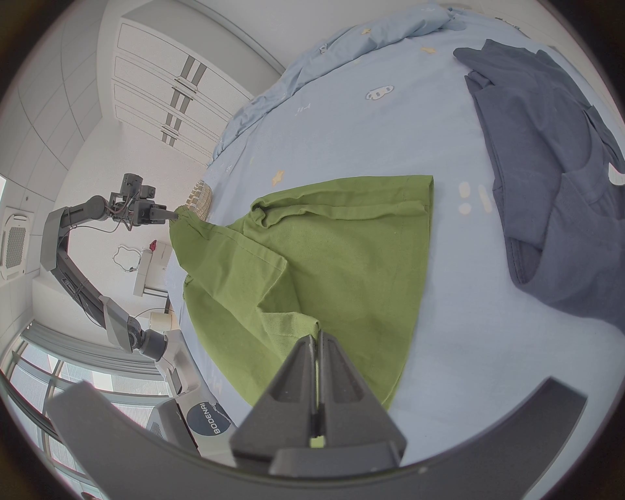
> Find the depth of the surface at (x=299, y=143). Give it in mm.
It's 294 millimetres away.
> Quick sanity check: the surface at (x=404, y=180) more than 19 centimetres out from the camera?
nope
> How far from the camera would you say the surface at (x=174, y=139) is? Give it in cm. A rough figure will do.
Close to 147 centimetres.
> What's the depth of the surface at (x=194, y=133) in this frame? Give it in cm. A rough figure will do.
That's 139 centimetres.
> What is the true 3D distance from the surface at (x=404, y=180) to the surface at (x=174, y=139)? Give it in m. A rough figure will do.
Around 2.57 metres.
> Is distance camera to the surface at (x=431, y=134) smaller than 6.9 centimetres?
nope
